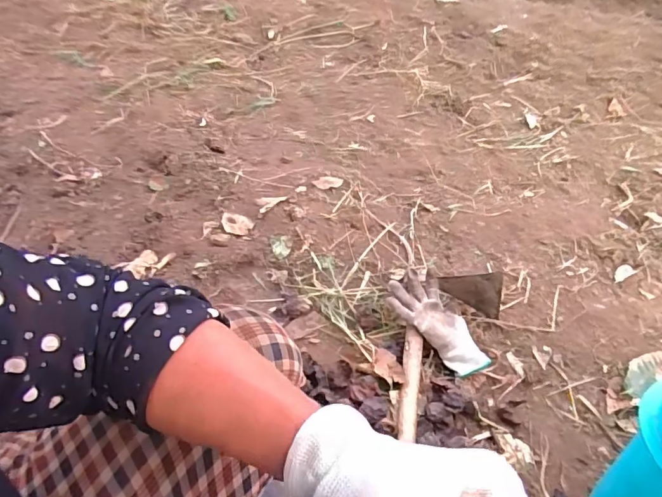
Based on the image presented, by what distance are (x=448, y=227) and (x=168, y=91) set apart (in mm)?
1108

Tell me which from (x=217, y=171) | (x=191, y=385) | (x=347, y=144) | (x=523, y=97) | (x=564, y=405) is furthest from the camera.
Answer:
(x=523, y=97)

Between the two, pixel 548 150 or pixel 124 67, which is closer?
pixel 548 150

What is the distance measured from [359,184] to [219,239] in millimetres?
395

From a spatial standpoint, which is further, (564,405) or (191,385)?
(564,405)

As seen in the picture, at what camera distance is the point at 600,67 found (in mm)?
1798

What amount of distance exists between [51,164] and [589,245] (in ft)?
4.53

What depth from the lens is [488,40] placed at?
1.91m

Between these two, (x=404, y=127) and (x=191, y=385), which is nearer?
(x=191, y=385)

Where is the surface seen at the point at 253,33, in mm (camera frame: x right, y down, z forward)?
(-324, -896, 1906)

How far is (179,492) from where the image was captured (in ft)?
1.08

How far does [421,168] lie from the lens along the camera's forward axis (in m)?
1.29

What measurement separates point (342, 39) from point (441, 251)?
1229 mm

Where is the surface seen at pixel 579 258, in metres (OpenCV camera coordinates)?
(0.560, 0.022, 1.028)

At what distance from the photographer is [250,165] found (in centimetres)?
127.1

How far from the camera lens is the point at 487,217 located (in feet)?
3.73

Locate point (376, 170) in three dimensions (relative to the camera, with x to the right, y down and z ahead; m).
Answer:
(0.127, -0.219, 1.275)

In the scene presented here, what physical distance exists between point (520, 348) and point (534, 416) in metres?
0.13

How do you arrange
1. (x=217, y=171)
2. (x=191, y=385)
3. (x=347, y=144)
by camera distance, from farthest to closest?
1. (x=347, y=144)
2. (x=217, y=171)
3. (x=191, y=385)

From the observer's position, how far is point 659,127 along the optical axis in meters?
1.54

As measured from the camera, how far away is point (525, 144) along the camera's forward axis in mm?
1407

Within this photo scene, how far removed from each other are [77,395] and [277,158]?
1.10 m

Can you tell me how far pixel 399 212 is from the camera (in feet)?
3.72
